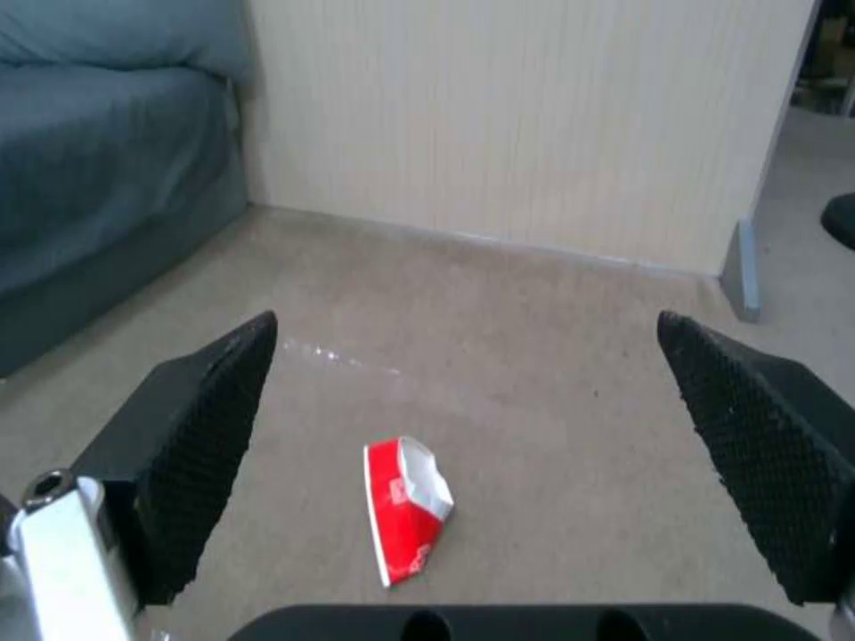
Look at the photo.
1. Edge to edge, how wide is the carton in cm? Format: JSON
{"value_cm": 10.8}
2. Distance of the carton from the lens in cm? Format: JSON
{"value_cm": 53.2}
